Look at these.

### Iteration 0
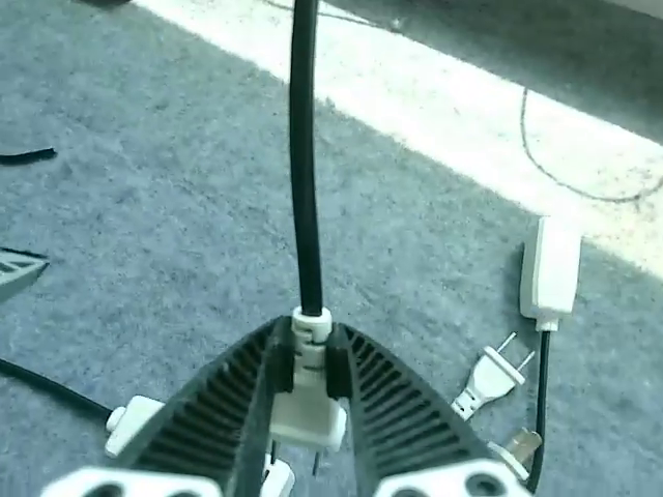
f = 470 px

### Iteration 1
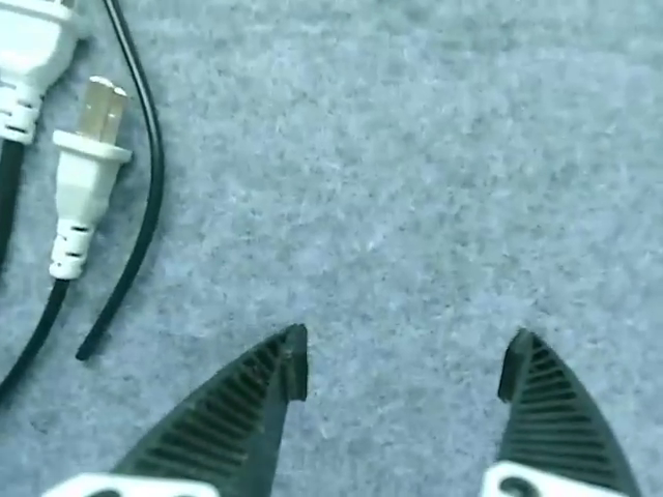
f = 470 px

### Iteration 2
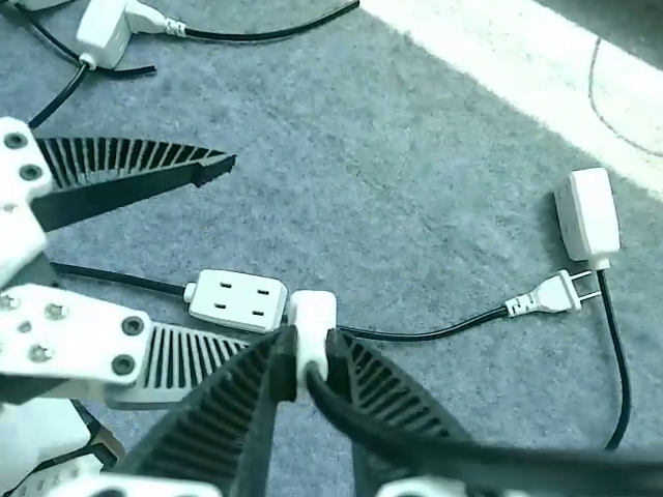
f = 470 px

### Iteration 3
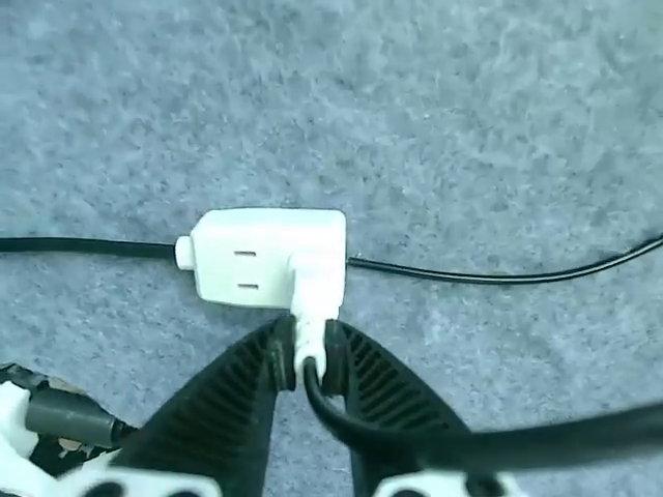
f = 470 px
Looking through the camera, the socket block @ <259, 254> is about 5.7 inches away.
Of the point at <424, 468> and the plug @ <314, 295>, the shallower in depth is the point at <424, 468>.
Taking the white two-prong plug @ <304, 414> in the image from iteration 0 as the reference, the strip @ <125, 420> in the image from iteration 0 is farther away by 3.1 inches.
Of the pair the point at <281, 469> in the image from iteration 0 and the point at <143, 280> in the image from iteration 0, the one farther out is the point at <143, 280> in the image from iteration 0.
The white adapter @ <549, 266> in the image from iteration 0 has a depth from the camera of 9.0 inches.
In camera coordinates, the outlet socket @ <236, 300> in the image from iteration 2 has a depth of 10.0 inches.
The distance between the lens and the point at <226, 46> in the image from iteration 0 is 13.0 inches.
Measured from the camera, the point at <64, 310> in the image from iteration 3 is 7.0 inches away.
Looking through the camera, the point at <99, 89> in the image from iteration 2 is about 12.5 inches away.
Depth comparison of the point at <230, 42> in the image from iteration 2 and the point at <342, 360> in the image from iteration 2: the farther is the point at <230, 42> in the image from iteration 2.
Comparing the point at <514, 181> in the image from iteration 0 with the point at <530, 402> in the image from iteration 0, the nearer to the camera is the point at <530, 402> in the image from iteration 0.
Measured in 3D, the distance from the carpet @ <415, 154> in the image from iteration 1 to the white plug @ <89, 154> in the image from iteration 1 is 3.5 inches.
